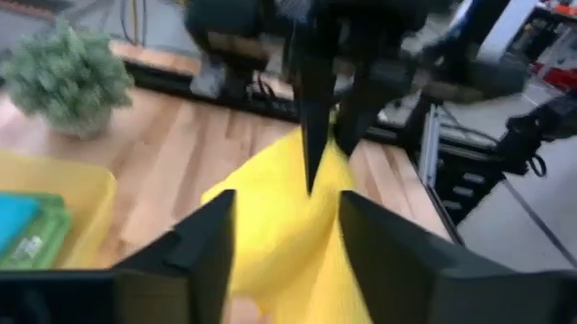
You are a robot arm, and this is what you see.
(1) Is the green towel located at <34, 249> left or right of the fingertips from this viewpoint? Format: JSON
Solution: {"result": "left"}
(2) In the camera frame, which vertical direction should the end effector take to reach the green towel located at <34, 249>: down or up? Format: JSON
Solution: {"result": "down"}
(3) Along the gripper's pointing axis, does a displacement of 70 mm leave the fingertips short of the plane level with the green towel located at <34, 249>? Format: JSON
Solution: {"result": true}
